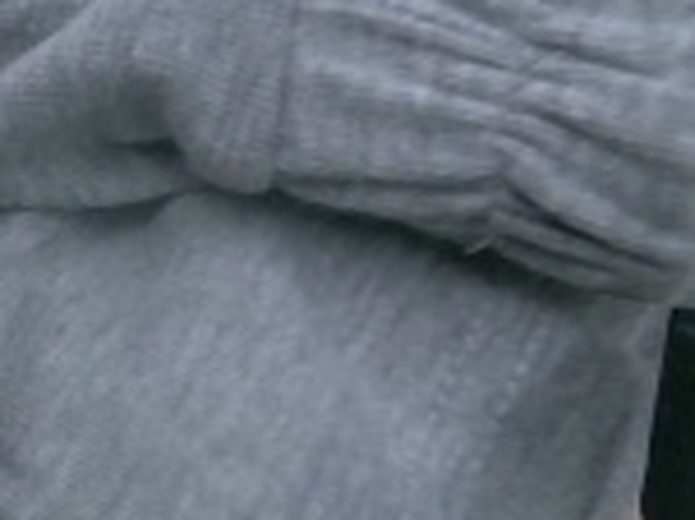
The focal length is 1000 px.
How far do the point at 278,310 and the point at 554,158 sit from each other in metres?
0.03

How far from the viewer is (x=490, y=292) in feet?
0.34

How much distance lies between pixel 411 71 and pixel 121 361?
0.128 feet

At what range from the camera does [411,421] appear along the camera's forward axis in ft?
0.32

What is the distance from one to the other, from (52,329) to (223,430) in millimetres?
20

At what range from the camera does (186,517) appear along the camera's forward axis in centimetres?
8.8

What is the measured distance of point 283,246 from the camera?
103 millimetres

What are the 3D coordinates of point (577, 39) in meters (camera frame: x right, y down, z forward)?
(0.020, -0.019, 0.094)

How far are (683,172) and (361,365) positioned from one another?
33 mm

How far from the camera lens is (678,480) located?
94mm

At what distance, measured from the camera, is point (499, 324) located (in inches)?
4.07

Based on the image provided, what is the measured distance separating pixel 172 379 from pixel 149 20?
34 mm

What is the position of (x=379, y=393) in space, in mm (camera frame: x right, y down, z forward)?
(3, 13, 97)

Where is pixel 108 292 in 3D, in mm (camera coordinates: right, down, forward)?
(-24, 3, 99)

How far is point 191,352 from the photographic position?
9.7cm

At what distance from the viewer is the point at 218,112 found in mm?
96

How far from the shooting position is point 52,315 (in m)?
0.10
